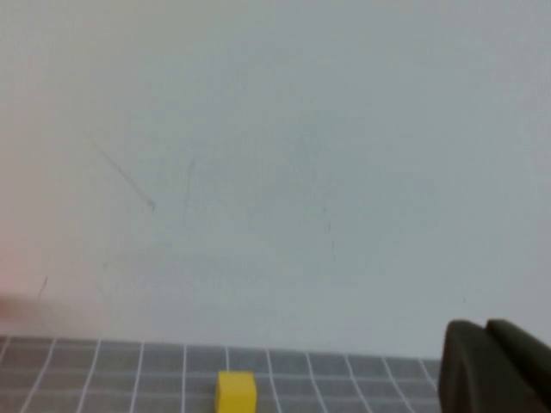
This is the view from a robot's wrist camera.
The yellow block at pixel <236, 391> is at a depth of 47cm.
